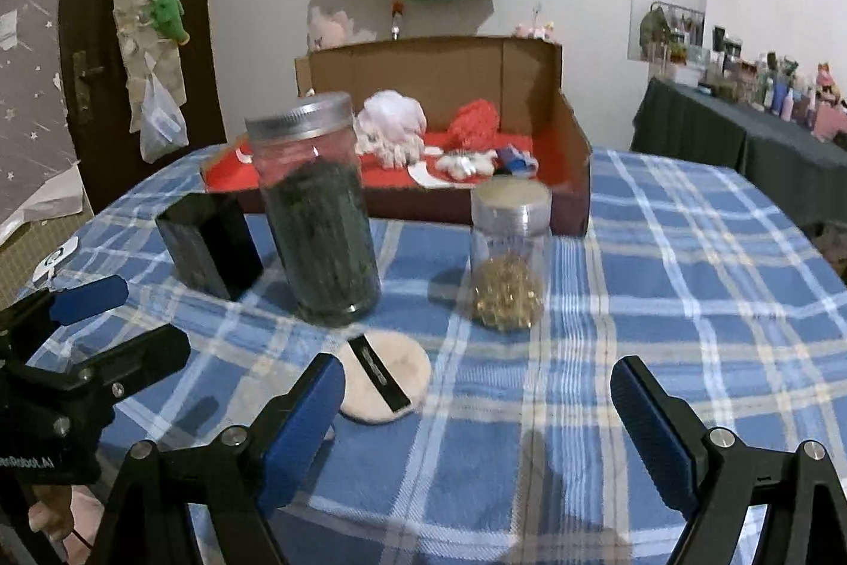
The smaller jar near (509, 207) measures 0.041 m across.
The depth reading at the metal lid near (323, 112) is 0.145 m.
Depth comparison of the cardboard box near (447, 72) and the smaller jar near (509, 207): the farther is the cardboard box.
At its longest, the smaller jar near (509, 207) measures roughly 0.084 m.
